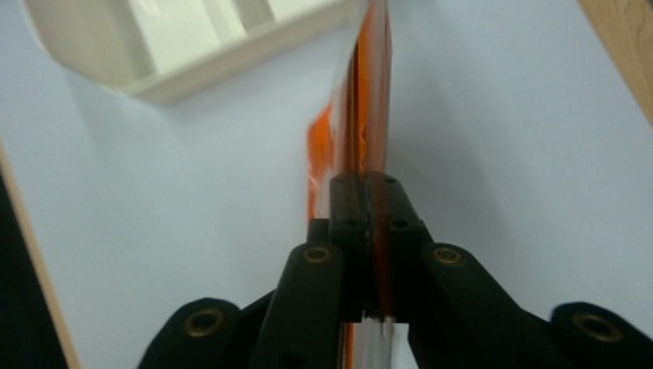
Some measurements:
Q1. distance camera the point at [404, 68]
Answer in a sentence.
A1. The photo places the point at [404, 68] at a depth of 29.1 centimetres.

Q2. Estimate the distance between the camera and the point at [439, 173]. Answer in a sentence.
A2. The photo places the point at [439, 173] at a depth of 28.3 centimetres.

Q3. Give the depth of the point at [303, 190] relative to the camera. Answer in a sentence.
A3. The point at [303, 190] sits 28.4 centimetres from the camera.

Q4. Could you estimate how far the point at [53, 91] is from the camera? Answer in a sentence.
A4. From the viewpoint of this photo, the point at [53, 91] is 29.8 centimetres away.

